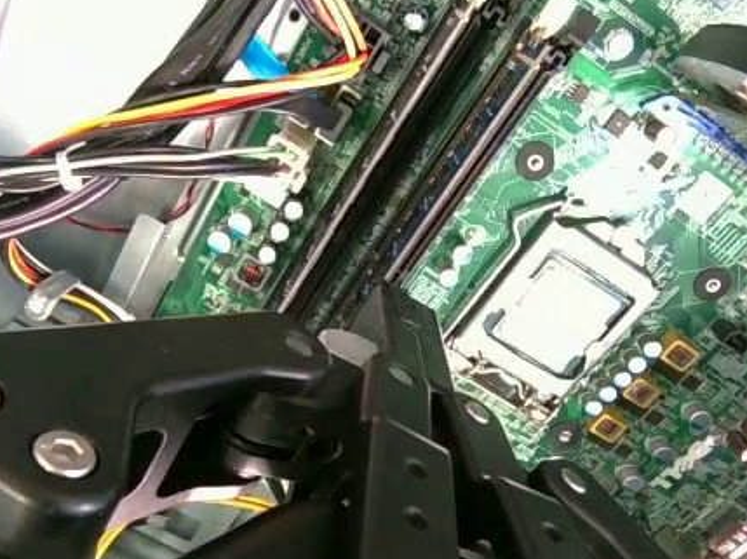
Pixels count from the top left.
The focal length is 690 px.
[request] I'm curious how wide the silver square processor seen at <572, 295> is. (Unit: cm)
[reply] 5.5cm
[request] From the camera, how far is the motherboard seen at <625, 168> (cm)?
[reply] 21.4cm
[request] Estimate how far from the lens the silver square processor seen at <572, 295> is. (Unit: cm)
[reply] 23.1cm
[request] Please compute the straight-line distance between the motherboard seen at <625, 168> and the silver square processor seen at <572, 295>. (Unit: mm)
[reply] 43mm
